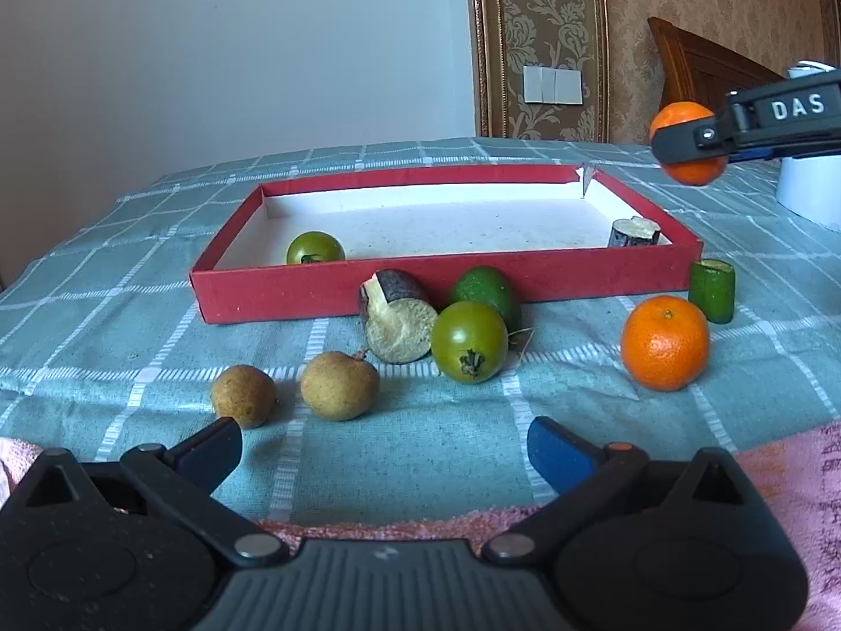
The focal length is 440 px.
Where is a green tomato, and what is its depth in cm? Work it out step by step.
Location: (467, 337)
Endpoints: (469, 301), (469, 383)
Size in pixels = 383 − 301 = 82 px
Physical size ≈ 3.4 cm
Depth = focal length × physical size / size in pixels = 440 × 3.4 / 82 = 18.2 cm
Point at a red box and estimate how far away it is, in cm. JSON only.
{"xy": [451, 200], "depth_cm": 38.9}
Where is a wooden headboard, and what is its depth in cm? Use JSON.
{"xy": [700, 68], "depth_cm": 92.0}
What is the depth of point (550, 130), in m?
0.942
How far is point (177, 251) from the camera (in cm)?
35.7
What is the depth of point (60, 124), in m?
0.694
